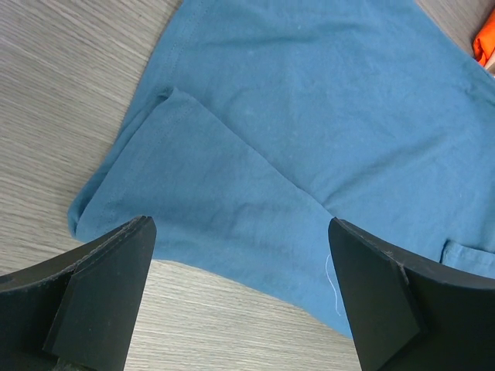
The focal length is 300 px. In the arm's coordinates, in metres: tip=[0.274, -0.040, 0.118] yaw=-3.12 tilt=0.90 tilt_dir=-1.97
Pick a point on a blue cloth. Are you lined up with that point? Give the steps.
Blue cloth: at (281, 116)
Where the gripper would land if it went straight down: (185, 202)
Gap right in the picture ≈ 0.091 m
Gap up in the picture ≈ 0.072 m
Picture right, in the arm's axes = (cos(yaw), sin(yaw)) = (cos(-3.12), sin(-3.12)) = (-1.000, -0.022)
Picture up, in the arm's axes = (-sin(yaw), cos(yaw)) = (0.022, -1.000)
Move = gap right * picture right + gap up * picture up = 0.091 * (-1.000, -0.022) + 0.072 * (0.022, -1.000) = (-0.089, -0.074) m
Target = tip + move = (0.274, -0.040) + (-0.089, -0.074) = (0.185, -0.114) m
Length of the move = sqrt((-0.089)^2 + (-0.074)^2) = 0.116 m
Lined up (within 0.02 m)? 0.116 >= 0.02, so no
